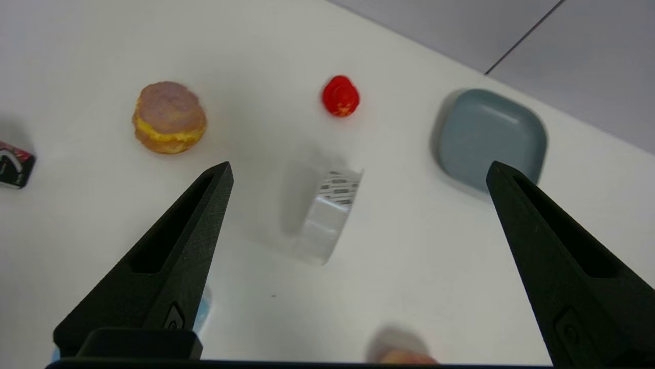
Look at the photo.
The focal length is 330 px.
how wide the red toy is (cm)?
approx. 4.4 centimeters
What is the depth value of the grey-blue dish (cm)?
approx. 44.3 centimeters
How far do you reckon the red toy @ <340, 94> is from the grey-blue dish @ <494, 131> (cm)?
approx. 21.5 centimeters
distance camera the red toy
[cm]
approx. 40.4 centimeters
